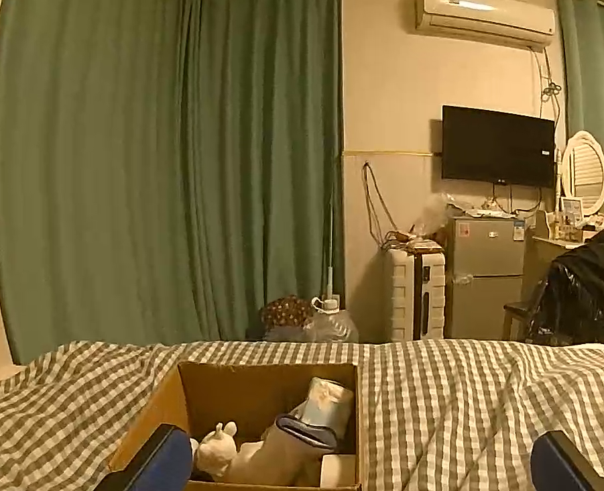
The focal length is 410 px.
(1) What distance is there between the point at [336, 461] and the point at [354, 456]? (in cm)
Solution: 1.9 cm
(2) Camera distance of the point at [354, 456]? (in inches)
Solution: 13.2 in
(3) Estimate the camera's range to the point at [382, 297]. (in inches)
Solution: 95.2 in
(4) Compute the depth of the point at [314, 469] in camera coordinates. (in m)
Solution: 0.350 m
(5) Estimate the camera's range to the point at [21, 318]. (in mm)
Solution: 941 mm
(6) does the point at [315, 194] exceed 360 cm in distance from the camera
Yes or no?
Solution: no
